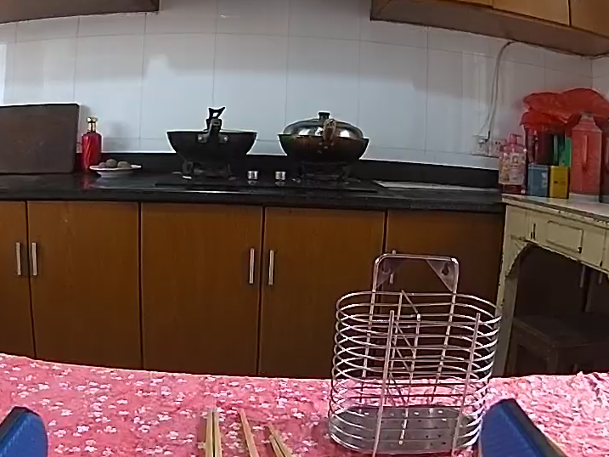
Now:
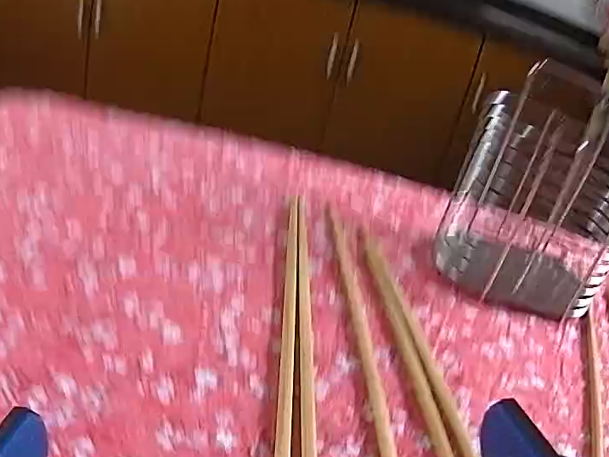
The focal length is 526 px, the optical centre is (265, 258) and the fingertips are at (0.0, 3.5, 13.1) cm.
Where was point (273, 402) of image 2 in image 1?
out of view
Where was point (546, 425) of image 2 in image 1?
out of view
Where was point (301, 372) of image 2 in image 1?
out of view
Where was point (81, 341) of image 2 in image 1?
out of view
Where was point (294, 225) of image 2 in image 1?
[210, 434]
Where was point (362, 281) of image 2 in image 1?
out of view
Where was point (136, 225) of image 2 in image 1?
[86, 452]
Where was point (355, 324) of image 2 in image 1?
out of view
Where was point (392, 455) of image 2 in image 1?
out of view
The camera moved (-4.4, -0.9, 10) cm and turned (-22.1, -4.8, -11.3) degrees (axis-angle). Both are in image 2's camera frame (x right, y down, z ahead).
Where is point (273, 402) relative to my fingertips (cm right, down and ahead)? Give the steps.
Match in image 1: out of view, so can't triangulate
Depth ≈ 24.9 cm
Right of the camera ≈ 0.4 cm
Down from the camera ≈ 7.1 cm
Offset = (right, down, depth) - fingertips = (0.4, 7.1, 24.9) - (0.0, 3.5, 13.1) = (0.4, 3.6, 11.8) cm
Would the fingertips close on that exact spot? no
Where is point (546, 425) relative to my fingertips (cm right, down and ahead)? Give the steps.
Match in image 1: out of view, so can't triangulate
Depth ≈ 26.6 cm
Right of the camera ≈ 16.5 cm
Down from the camera ≈ 9.8 cm
Offset = (right, down, depth) - fingertips = (16.5, 9.8, 26.6) - (0.0, 3.5, 13.1) = (16.5, 6.3, 13.5) cm
Would the fingertips close on that exact spot? no
